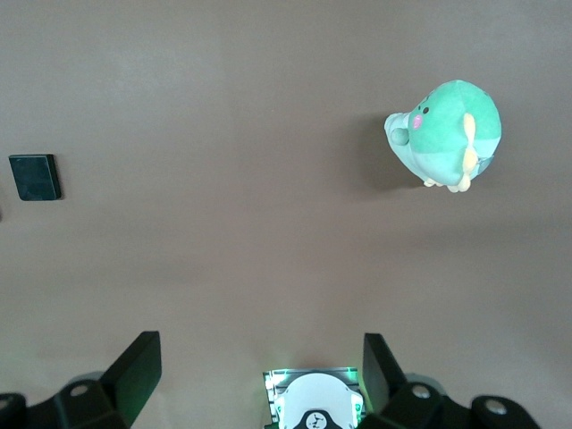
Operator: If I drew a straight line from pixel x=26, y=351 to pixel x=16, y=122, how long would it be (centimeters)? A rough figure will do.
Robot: ~51 cm
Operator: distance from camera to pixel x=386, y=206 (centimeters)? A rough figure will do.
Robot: ~61 cm
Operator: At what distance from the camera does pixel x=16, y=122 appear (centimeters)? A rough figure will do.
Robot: ~61 cm
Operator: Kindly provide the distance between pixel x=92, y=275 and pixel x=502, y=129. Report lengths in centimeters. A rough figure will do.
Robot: ~80 cm
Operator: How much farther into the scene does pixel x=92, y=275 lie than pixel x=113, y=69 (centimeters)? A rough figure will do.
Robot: ~13 cm
